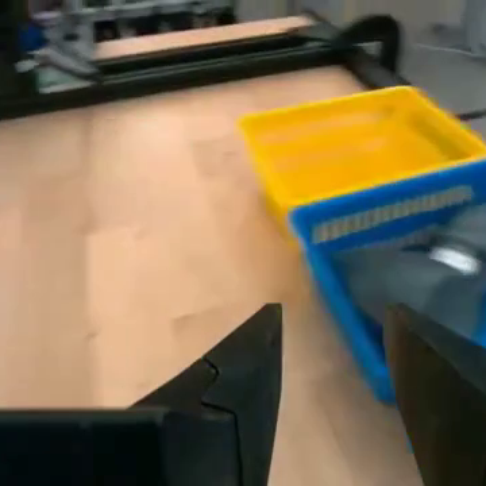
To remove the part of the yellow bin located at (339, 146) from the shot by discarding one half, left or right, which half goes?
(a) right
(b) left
(a) right
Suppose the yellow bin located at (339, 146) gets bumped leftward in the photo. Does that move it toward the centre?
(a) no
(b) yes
(b) yes
